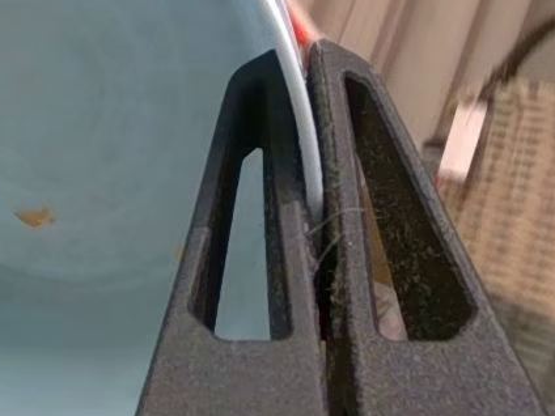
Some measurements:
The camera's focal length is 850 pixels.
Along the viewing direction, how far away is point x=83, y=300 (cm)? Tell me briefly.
Close to 19.3cm.

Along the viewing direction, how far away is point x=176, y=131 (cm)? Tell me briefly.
Close to 17.9cm.

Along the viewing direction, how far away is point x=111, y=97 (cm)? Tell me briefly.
Close to 17.8cm.

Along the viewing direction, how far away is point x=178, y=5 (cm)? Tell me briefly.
Close to 16.4cm.

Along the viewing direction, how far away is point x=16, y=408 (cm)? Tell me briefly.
Close to 17.9cm.

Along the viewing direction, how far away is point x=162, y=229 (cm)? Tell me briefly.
Close to 19.0cm.

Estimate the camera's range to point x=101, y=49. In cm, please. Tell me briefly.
Roughly 17.3cm from the viewpoint.

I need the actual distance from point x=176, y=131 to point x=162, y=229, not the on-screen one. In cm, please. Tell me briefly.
They're about 2.4cm apart.

